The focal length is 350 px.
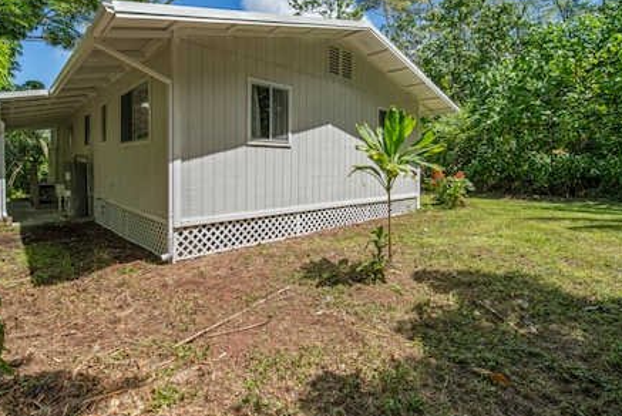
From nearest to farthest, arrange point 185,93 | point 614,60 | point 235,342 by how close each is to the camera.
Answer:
point 235,342 < point 185,93 < point 614,60

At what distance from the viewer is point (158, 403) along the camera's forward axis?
256 cm

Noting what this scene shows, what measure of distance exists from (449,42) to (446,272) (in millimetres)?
17868

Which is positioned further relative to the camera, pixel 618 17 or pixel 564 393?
pixel 618 17

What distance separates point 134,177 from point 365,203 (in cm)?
520

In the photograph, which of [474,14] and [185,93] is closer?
[185,93]

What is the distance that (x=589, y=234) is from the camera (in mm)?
7071

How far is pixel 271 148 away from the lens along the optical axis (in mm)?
6502

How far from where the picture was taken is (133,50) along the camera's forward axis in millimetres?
5819

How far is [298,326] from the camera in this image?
3629mm

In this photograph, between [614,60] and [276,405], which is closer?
[276,405]

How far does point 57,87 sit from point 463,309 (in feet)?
27.6

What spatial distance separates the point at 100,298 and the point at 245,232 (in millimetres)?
2516

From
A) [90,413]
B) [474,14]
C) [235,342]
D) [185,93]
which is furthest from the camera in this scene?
[474,14]

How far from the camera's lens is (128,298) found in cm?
434

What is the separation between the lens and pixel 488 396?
271 centimetres

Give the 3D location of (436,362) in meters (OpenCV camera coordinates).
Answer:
(1.02, 1.24, 3.10)

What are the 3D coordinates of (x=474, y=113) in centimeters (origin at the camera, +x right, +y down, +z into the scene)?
(672, -398, 1456)

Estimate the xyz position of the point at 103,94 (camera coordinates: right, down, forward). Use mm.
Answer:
(-5114, -2795, 8261)

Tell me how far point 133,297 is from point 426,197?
11.0m

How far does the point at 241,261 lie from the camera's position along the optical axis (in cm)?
558

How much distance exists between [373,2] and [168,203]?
24630 millimetres

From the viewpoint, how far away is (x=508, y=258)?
5660 millimetres
